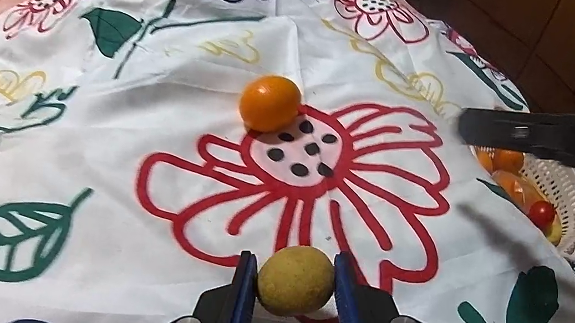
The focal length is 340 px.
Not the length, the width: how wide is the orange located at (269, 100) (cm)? 4.1
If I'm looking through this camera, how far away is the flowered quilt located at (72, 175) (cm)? 14.9
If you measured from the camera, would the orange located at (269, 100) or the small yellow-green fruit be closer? small yellow-green fruit
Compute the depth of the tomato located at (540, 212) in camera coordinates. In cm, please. 27.2
